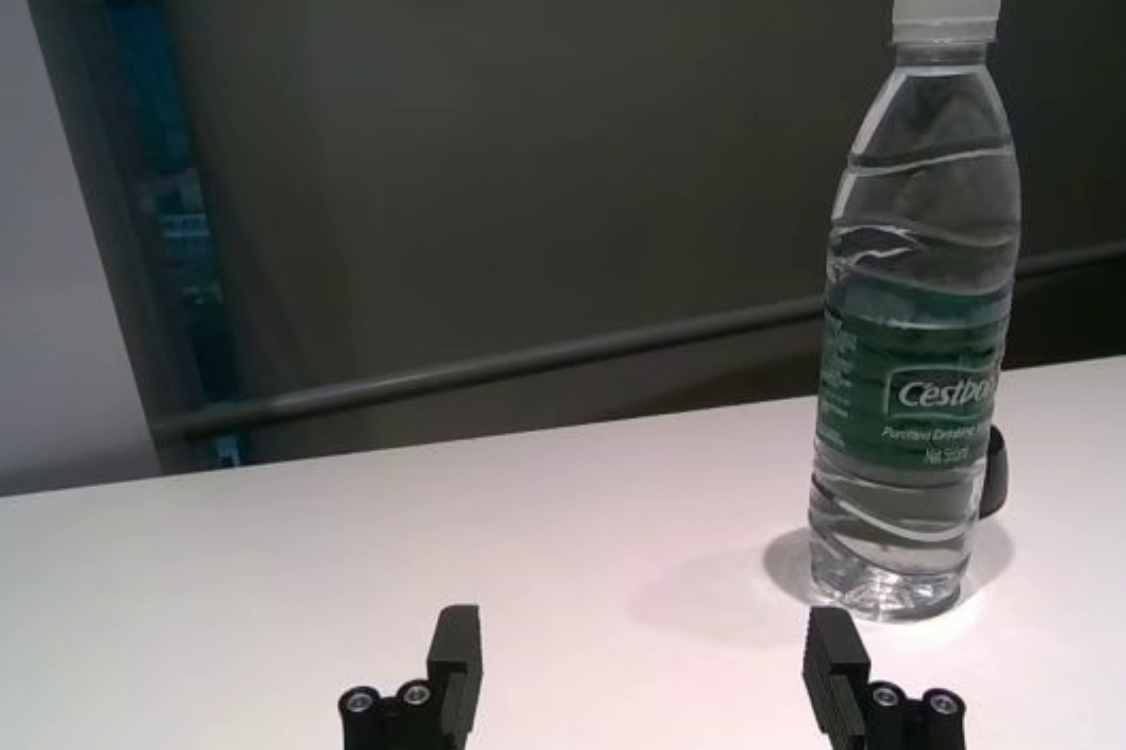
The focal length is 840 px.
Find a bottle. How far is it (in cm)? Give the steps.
Pixel: (927, 205)
Opposite edges: (828, 284), (1009, 307)
Apparent size = √((1009 − 828)² + (307 − 284)²) = 182 px
Actual size ≈ 6.0 cm
Depth = focal length × actual size / apparent size = 840 × 6.0 / 182 = 27.7 cm
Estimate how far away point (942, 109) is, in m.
0.258
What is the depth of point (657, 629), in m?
0.326
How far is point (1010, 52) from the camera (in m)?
1.070
